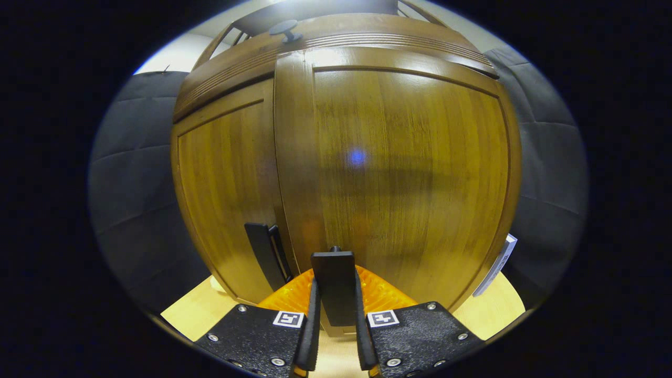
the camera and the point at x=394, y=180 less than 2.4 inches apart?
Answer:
nope
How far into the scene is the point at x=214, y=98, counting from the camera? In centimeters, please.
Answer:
Looks like 12.4 centimeters.
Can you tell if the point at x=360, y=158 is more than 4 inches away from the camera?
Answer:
yep
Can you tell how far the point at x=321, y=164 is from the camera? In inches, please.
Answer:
Looks like 5.1 inches.
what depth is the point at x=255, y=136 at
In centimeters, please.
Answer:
Roughly 13.2 centimeters.
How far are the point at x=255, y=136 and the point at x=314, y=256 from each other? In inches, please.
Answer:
4.9 inches or so.
